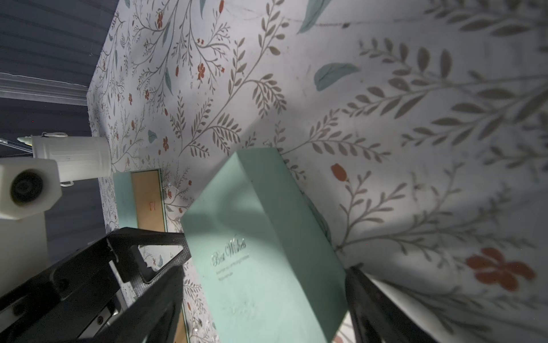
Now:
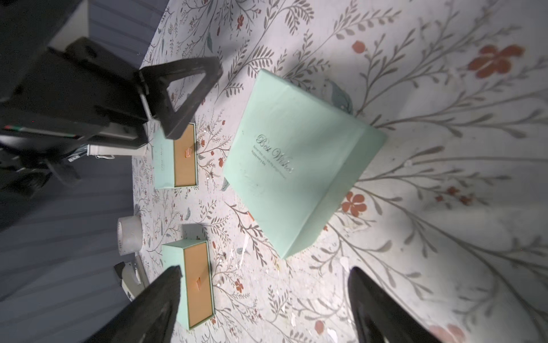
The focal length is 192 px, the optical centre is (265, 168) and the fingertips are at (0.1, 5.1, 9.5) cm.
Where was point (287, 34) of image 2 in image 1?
[256, 114]
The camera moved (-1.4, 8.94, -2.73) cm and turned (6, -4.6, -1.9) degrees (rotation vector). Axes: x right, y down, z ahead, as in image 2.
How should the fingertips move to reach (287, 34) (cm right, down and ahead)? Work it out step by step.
In image 1: (256, 114)
Lens distortion: small
Without the rotation = (256, 114) rotated by (-6, 4.6, 1.9) degrees = (273, 135)
Parallax in y = 135 - 34 = 101 px
Pixels from centre = 135 - 168 = -33 px
Depth = (focal length · move down - pixels from centre · move ahead) / parallax = (192 · 8.94 - (-33) · (-2.73)) / 101 = (1716.48 - 90.09) / 101 = 1626.39 / 101 = 16.1 cm
Right of the camera ≈ 1.9 cm
Down from the camera ≈ -10.4 cm
From the fingertips = (right, down, depth) - fingertips = (1.9, -10.4, 16.1) - (0.1, 5.1, 9.5) = (1.8, -15.5, 6.6) cm
Between the fingers? no
